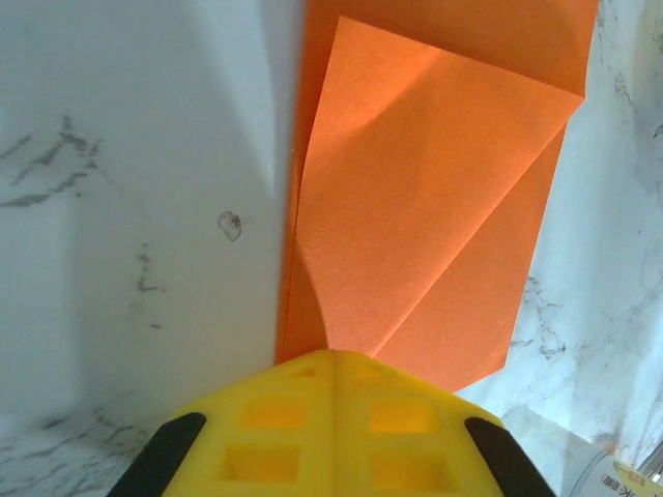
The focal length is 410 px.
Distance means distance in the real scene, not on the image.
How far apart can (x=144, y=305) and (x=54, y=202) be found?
0.02 metres

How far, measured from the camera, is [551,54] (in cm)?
10.8

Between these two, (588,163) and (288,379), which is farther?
(588,163)

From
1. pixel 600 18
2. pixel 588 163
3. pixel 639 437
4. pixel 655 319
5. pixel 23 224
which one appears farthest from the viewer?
pixel 639 437

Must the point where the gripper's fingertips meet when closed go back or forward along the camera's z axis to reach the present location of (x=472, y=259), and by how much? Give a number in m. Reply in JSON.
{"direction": "forward", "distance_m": 0.020}

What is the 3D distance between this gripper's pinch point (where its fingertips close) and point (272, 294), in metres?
0.03

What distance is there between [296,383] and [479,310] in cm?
7.4

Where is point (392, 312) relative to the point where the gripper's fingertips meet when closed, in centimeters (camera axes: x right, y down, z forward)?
(1.4, -1.4, 0.4)

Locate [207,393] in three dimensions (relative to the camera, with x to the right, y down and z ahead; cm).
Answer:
(-2.3, 2.7, 7.5)

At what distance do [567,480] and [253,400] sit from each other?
28.3 cm

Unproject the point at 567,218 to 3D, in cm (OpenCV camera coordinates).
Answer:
(8.6, -1.0, 14.6)

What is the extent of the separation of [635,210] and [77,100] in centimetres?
22.4

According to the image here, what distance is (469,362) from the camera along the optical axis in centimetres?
13.3

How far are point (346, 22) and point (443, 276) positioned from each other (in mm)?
67

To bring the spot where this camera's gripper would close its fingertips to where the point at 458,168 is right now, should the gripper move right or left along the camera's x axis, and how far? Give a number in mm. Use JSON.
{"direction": "right", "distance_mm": 30}

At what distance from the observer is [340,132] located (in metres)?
0.07

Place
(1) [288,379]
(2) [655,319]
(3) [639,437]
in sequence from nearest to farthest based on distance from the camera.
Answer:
(1) [288,379]
(2) [655,319]
(3) [639,437]

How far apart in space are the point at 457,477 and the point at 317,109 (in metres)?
0.06

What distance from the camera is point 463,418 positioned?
6.2cm

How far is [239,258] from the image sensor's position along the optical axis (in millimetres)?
71

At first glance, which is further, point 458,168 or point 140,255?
point 458,168

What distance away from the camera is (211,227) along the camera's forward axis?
6.6cm

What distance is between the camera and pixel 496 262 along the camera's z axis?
0.12 meters

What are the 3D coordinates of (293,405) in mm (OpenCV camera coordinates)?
(-6, 27, 70)

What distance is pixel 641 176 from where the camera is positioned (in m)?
0.18

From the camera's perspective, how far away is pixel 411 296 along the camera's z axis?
0.10 meters
